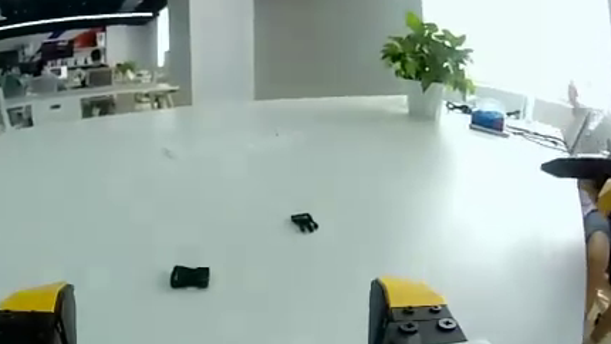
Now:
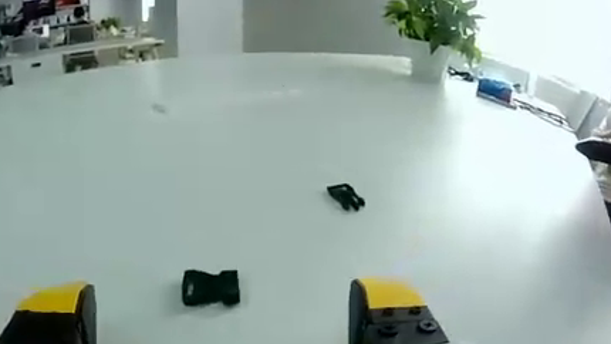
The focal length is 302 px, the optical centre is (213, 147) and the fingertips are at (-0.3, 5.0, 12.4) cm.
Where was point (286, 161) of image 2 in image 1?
[265, 195]
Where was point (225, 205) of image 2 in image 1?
[210, 226]
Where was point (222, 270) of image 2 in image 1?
[198, 267]
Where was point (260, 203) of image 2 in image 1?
[237, 226]
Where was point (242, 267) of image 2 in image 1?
[213, 265]
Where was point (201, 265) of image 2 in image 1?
[185, 263]
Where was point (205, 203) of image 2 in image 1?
[195, 224]
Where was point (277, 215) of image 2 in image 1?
[248, 234]
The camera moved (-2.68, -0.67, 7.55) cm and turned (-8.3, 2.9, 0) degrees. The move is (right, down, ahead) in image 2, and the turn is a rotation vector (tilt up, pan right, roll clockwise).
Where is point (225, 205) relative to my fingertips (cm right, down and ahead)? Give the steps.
In image 1: (210, 226)
Lens distortion: small
With the camera's turn undone = (210, 226) rotated by (8.3, -2.9, 0) degrees = (195, 181)
Parallax in x = 195 - 225 = -30 px
Pixels from centre = 195 - 213 = -18 px
Depth = (focal length * move right - pixels from centre * move ahead) / parallax = (302 * (-2.68) - (-18) * 7.55) / (-30) = (-809.36 - (-135.9)) / (-30) = -673.46 / (-30) = 22.4 cm
Right of the camera = (x - centre x) * depth / focal length = (225 - 213) * 22.4 / 302 = 0.9 cm
Down from the camera = (y - centre y) * depth / focal length = (205 - 147) * 22.4 / 302 = 4.3 cm
Offset = (right, down, depth) - fingertips = (0.9, 4.3, 22.4) - (-0.3, 5.0, 12.4) = (1.2, -0.7, 10.0) cm
Between the fingers? no
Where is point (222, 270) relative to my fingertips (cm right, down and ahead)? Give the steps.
In image 1: (198, 267)
Lens distortion: small
With the camera's turn undone = (198, 267) rotated by (8.3, -2.9, 0) degrees = (184, 219)
Parallax in y = 219 - 270 = -51 px
Pixels from centre = 219 - 147 = 72 px
Depth = (focal length * move down - pixels from centre * move ahead) / parallax = (302 * (-0.67) - 72 * 7.55) / (-51) = (-202.34 - 543.6) / (-51) = -745.94 / (-51) = 14.6 cm
Right of the camera: about 0.4 cm
Down from the camera: about 6.3 cm
Offset = (right, down, depth) - fingertips = (0.4, 6.3, 14.6) - (-0.3, 5.0, 12.4) = (0.7, 1.3, 2.2) cm
Between the fingers? no
